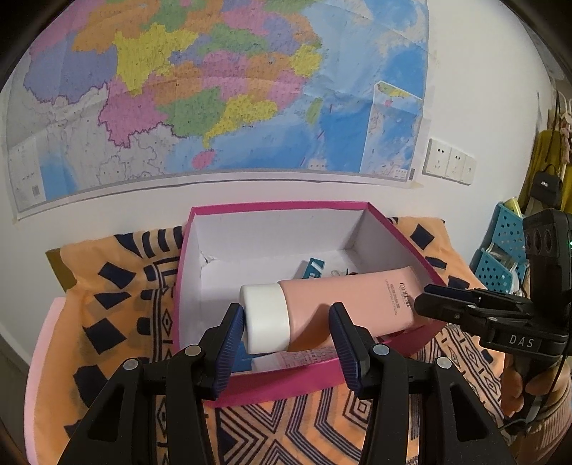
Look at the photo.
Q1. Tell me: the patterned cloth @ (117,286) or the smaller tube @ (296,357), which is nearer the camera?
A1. The smaller tube.

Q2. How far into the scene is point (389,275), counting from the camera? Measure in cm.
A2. 16.4 centimeters.

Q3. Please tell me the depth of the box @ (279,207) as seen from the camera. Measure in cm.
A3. 32.8 centimeters.

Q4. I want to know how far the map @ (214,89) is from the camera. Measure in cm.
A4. 23.9 centimeters.

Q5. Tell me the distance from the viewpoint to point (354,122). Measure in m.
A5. 0.317 meters.

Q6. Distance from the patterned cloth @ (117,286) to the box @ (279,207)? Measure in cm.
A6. 32.4 centimeters.

